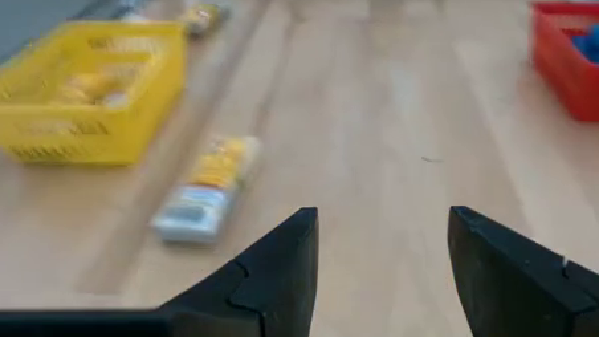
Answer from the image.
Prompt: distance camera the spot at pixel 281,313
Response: 2.7 inches.

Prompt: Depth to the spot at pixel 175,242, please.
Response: 10.8 inches.

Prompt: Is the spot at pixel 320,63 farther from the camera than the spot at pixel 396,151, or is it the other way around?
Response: The spot at pixel 320,63.

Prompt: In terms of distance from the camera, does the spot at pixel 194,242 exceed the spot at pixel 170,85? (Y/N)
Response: N.

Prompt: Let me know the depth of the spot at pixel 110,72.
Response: 16.7 inches.

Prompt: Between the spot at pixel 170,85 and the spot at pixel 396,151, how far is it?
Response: 8.0 inches.

